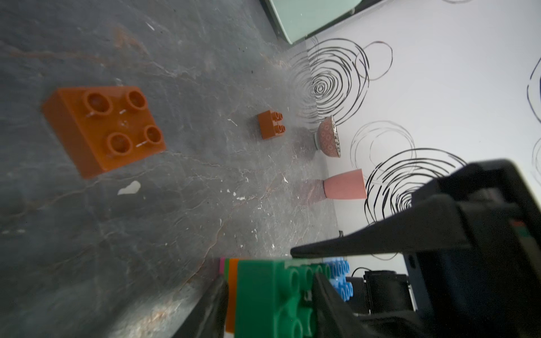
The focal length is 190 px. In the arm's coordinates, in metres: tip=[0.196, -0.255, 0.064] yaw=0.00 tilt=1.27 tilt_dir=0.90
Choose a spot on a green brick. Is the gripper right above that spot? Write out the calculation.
Green brick: pixel (273, 286)
Spot straight below the gripper: (186, 273)
Error right in the picture ≈ -0.022 m, after correcting for the viewing angle (in raw pixels, the point is right of the landing spot)
Error up in the picture ≈ 0.000 m
Picture right, in the arm's axes = (cos(yaw), sin(yaw)) = (cos(0.00), sin(0.00)) = (1.000, 0.000)
Picture up, in the arm's axes = (-sin(yaw), cos(yaw)) = (0.000, 1.000)
Move = error right · picture right + error up · picture up = -0.022 · (1.000, 0.000) + 0.000 · (0.000, 1.000) = (-0.022, 0.000) m
New position = tip + move = (0.196, -0.255) + (-0.022, 0.000) = (0.174, -0.255) m
Length of the move = √((-0.022)² + 0.000²) = 0.022 m
Lined up (within 0.02 m)? 0.022 ≥ 0.02, so no
